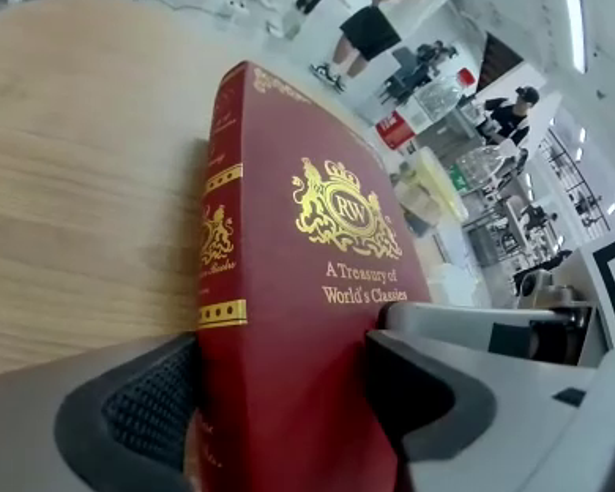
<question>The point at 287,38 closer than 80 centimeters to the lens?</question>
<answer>No.</answer>
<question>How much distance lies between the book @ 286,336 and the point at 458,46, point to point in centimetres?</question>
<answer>Roughly 644.3 centimeters.</answer>
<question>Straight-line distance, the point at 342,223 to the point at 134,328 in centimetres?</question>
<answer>Roughly 12.2 centimeters.</answer>
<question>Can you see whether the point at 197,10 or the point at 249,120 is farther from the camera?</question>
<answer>The point at 197,10.</answer>
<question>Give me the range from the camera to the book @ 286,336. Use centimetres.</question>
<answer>Roughly 7.9 centimeters.</answer>
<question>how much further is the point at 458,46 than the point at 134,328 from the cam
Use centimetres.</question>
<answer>Roughly 358.3 centimeters.</answer>
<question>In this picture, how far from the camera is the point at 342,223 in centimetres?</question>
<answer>Roughly 11.7 centimeters.</answer>
